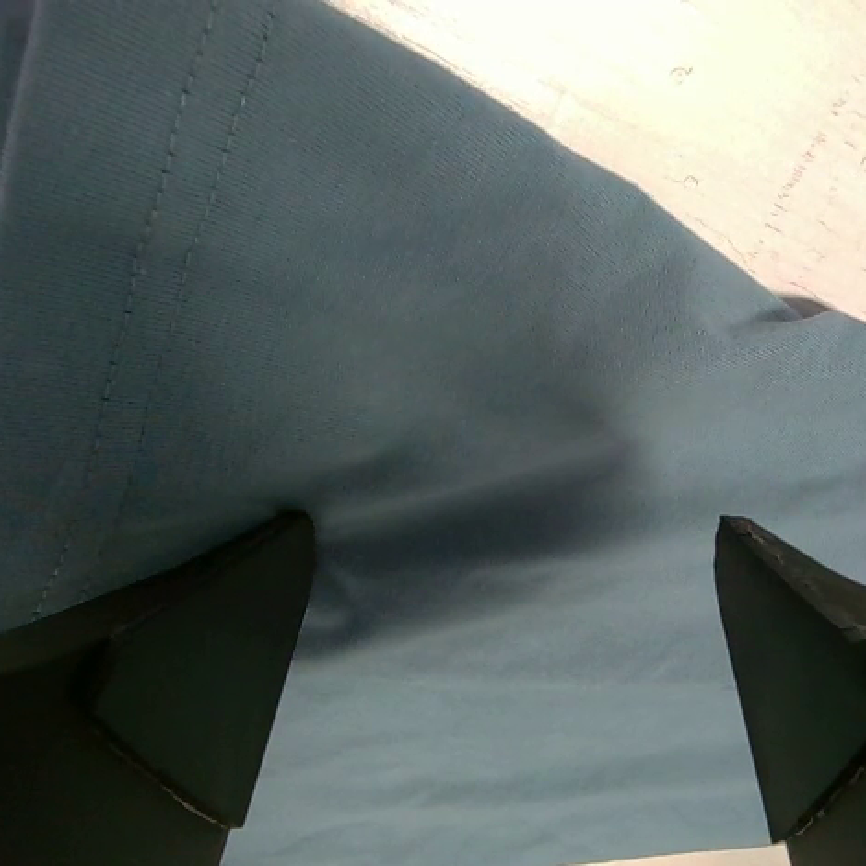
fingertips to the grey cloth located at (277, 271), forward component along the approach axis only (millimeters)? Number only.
13
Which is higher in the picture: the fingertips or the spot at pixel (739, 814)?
the fingertips
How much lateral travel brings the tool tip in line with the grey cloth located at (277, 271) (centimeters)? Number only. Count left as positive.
4
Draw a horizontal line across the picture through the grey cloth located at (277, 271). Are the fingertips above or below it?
below
